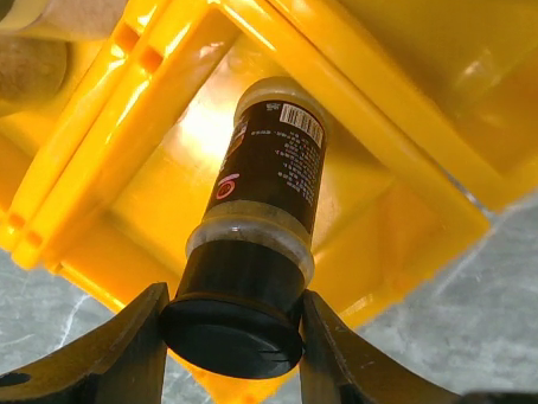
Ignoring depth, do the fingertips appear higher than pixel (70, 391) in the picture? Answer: Yes.
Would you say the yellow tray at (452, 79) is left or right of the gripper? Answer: Right.
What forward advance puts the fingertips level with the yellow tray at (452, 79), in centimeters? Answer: About 9.8 centimeters.
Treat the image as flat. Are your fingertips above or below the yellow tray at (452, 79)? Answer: Below.
